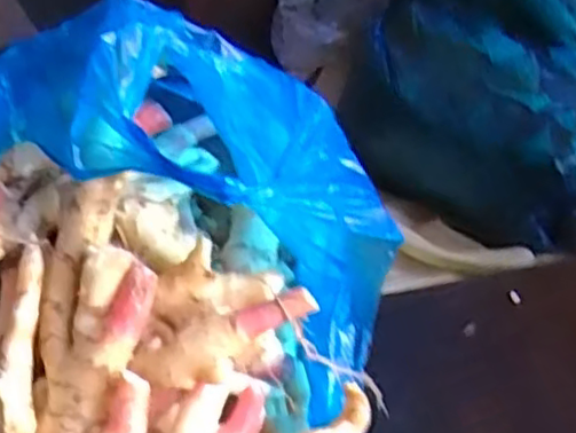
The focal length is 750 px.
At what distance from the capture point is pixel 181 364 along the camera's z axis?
1.116 ft

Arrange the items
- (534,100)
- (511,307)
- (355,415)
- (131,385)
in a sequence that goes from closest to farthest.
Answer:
(131,385), (355,415), (511,307), (534,100)

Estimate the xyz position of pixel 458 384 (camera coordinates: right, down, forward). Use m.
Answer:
(0.089, 0.089, 0.422)

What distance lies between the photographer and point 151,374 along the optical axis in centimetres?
34.4

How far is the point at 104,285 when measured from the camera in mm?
347

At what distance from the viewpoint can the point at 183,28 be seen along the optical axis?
0.372 m

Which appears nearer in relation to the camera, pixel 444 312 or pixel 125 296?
pixel 125 296

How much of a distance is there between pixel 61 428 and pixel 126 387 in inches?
1.54

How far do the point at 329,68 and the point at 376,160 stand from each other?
509 mm

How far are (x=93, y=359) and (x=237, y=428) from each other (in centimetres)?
7.6

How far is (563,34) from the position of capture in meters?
0.712

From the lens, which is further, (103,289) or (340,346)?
(340,346)

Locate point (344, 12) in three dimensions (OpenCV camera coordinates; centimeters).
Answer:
(9.7, -36.0, 133.2)

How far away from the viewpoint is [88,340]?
34.8cm

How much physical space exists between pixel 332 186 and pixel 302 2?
1010 millimetres

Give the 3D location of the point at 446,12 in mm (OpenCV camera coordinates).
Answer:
(159, -209, 784)

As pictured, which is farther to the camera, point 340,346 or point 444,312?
point 444,312

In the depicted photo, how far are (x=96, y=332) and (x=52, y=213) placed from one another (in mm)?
80

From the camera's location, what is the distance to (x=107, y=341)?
13.53 inches

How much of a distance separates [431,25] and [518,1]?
89 millimetres

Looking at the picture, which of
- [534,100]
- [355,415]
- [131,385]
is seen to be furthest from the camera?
[534,100]

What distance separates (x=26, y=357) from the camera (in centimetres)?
35.0

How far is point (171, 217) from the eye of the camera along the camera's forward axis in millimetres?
386
